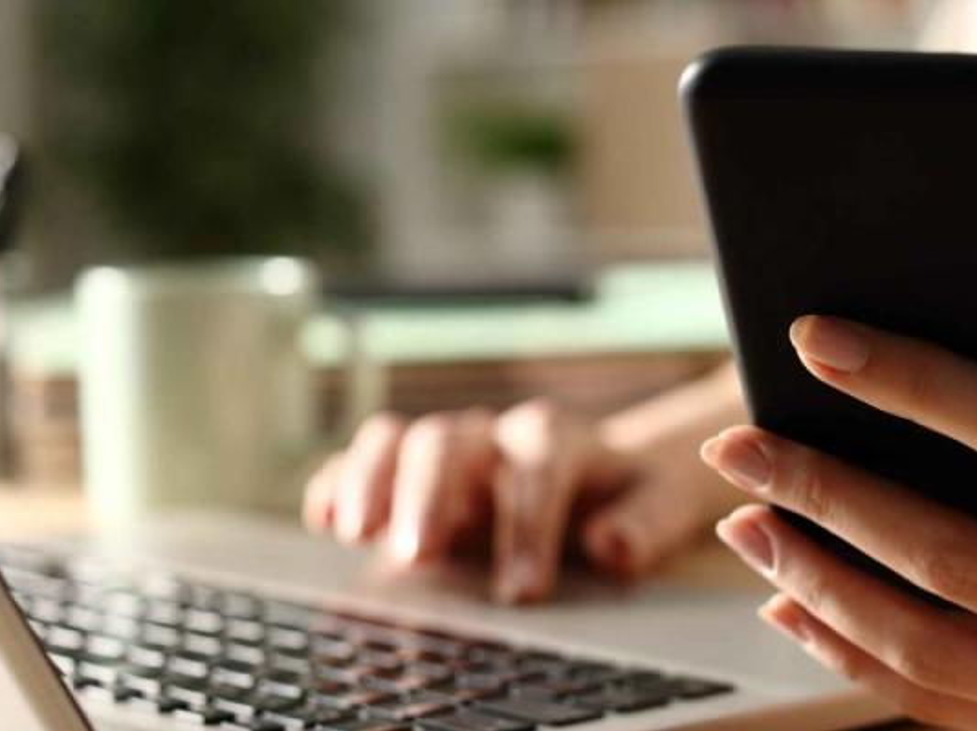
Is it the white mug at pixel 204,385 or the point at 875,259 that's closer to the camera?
The point at 875,259.

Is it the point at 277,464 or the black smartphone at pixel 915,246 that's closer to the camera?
The black smartphone at pixel 915,246.

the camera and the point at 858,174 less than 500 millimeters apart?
No.

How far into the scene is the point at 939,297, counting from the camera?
27.1 inches.

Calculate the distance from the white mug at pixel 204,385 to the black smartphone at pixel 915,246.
20.9 inches.

